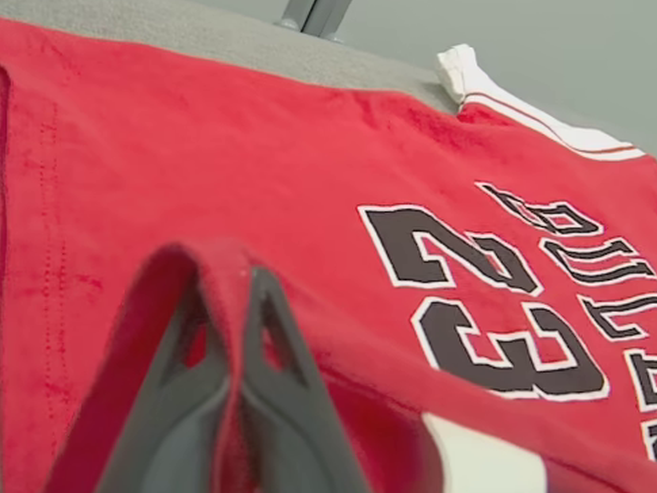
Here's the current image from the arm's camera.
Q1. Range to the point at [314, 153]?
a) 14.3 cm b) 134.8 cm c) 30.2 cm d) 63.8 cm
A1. c

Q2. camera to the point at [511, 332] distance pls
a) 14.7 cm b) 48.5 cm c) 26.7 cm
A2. c

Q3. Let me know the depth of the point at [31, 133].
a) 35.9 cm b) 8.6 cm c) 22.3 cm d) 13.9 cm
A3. c

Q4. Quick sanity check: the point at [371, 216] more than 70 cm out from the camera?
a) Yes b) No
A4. b

